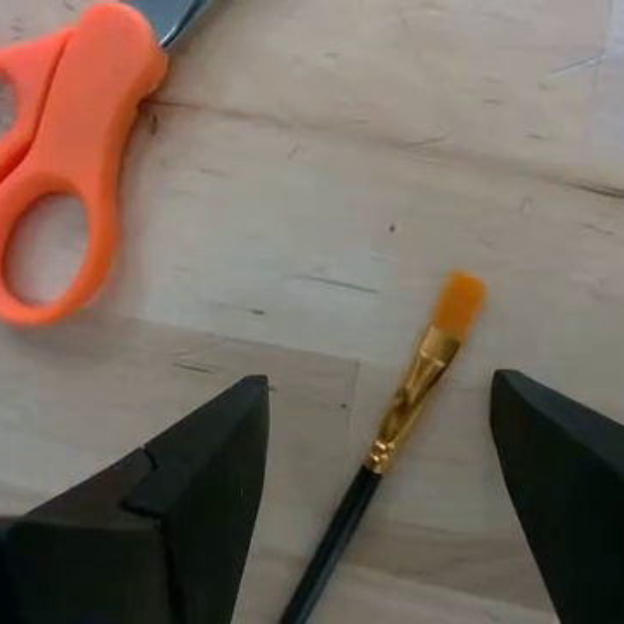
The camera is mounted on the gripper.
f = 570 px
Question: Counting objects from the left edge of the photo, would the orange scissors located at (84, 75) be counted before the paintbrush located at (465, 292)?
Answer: Yes

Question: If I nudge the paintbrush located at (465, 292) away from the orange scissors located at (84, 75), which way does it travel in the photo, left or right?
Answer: Right

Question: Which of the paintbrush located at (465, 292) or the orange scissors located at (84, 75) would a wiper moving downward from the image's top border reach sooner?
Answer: The orange scissors

